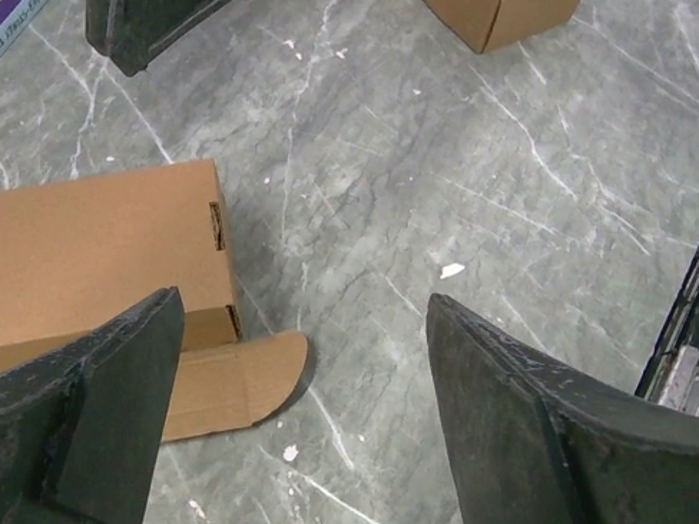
> Which is the closer of the two, point (100, 413) or point (305, 411)?
Point (100, 413).
> Say whether point (493, 287) sits closer to the lens than point (108, 351) does. Write 1 for yes and 0 for no.
0
> How far apart are point (191, 345) and point (108, 351) in real space, point to point?
Around 8.1 in.
> Is point (391, 43) nearer the camera than point (411, 447), or is it the reverse?
Point (411, 447).
> From where this photo was taken, how far away is point (191, 345)?
Around 11.8 in.
> Now find how far point (305, 411) is from point (411, 447).
Around 2.3 in.
